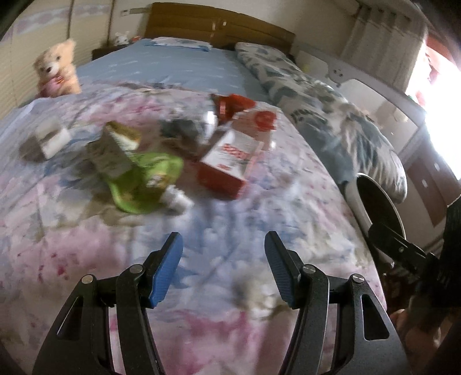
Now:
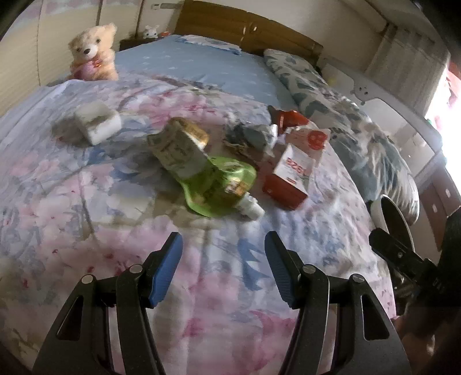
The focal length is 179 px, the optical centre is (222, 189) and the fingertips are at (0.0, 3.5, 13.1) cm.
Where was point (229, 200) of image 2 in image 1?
[153, 194]
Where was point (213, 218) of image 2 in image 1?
[141, 214]
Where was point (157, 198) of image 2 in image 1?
[93, 200]
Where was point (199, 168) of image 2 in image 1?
[127, 167]
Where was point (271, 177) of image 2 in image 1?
[201, 166]
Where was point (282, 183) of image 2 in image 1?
[213, 170]
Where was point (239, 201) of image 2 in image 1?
[161, 195]
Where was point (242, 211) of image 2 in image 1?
[168, 205]
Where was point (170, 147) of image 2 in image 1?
[106, 150]
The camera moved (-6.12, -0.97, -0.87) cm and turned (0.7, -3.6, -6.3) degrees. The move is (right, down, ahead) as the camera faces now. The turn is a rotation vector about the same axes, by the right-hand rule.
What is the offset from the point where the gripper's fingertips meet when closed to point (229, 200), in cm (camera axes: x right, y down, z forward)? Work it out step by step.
Match in image 1: (153, 194)
Lens distortion: small
Corrected for the turn = (153, 194) rotated by (-0.7, 3.6, 6.3) degrees = (165, 189)
Shift in x = 165 - 229 = -64 px
Pixels from centre = 165 - 222 = -57 px
Depth = (focal length * move right - pixels from centre * move ahead) / shift = (179 * (-6.12) - (-57) * (-0.87)) / (-64) = (-1095.48 - 49.59) / (-64) = -1145.07 / (-64) = 17.9 cm
Right of the camera = (x - centre x) * depth / focal length = (229 - 222) * 17.9 / 179 = 0.7 cm
Down from the camera = (y - centre y) * depth / focal length = (200 - 189) * 17.9 / 179 = 1.1 cm
From the fingertips = (right, down, depth) - fingertips = (0.7, 1.1, 17.9) - (0.0, 3.5, 13.1) = (0.7, -2.4, 4.8) cm
Would the fingertips close on that exact spot? no
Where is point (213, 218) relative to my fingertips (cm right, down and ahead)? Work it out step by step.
Match in image 1: (141, 214)
Lens distortion: too large to triangulate
Estimated depth ~ 16.6 cm
Right of the camera = (x - centre x) * depth / focal length = (213 - 222) * 16.6 / 179 = -0.8 cm
Down from the camera = (y - centre y) * depth / focal length = (218 - 189) * 16.6 / 179 = 2.7 cm
From the fingertips = (right, down, depth) - fingertips = (-0.8, 2.7, 16.6) - (0.0, 3.5, 13.1) = (-0.8, -0.8, 3.5) cm
Would the fingertips close on that exact spot? no
